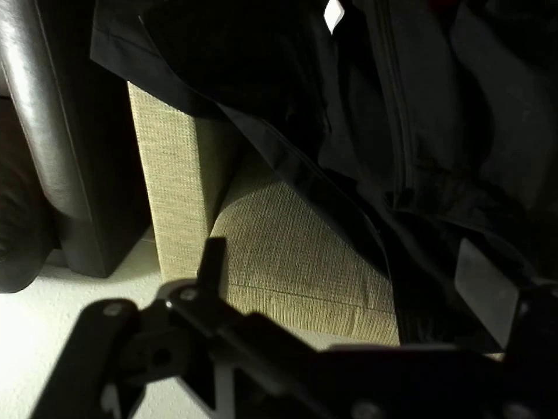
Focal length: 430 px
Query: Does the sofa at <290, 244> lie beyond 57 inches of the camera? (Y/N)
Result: N
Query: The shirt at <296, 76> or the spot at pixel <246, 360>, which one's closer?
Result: spot at pixel <246, 360>
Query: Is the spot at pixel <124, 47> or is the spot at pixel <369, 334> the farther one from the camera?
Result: spot at pixel <369, 334>
